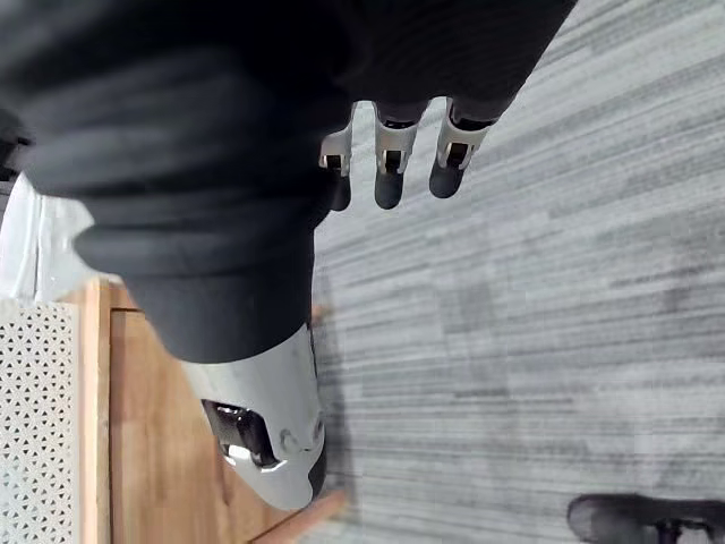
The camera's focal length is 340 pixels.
- distance from camera to the surface at (88, 82) (cm): 3.8
- spatial distance the surface at (366, 338) to the surface at (88, 82) (cm): 68.2
- the surface at (502, 432) distance from viewpoint (cm): 54.0
- the surface at (366, 338) distance from lens (cm): 70.4
- the surface at (532, 246) depth estimate (cm): 54.7
